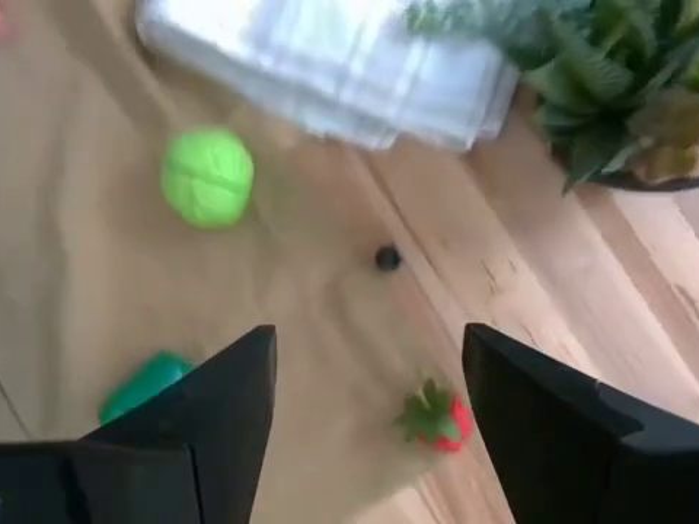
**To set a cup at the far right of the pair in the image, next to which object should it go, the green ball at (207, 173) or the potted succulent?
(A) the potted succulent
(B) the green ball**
A

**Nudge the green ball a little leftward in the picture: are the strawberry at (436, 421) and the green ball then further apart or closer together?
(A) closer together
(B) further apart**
B

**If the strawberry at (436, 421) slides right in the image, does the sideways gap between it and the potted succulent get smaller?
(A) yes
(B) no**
A

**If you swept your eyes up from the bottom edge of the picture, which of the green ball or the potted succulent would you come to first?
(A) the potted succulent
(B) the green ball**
B

